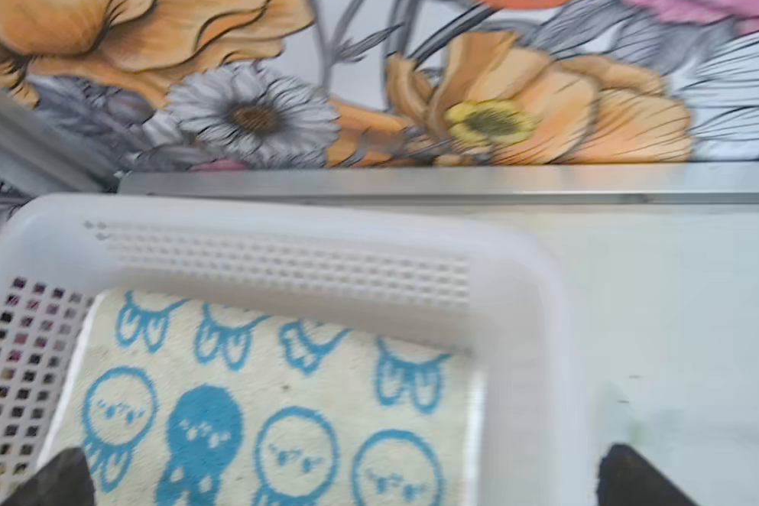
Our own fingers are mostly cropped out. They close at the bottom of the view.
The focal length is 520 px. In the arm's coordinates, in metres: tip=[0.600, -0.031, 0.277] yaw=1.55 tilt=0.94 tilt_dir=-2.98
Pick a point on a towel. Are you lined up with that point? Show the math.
Towel: at (277, 440)
Where the gripper would land if lowered vertically: (434, 462)
Error right in the picture ≈ -0.090 m
Error up in the picture ≈ 0.011 m
Picture right, in the arm's axes = (cos(yaw), sin(yaw)) = (cos(1.55), sin(1.55)) = (0.021, 1.000)
Picture up, in the arm's axes = (-sin(yaw), cos(yaw)) = (-1.000, 0.021)
Move = error right × picture right + error up × picture up = -0.090 × (0.021, 1.000) + 0.011 × (-1.000, 0.021) = (-0.013, -0.090) m
New position = tip + move = (0.600, -0.031) + (-0.013, -0.090) = (0.587, -0.121) m
Length of the move = √((-0.013)² + (-0.090)²) = 0.091 m
Lined up (within 0.02 m)? 0.091 ≥ 0.02, so no
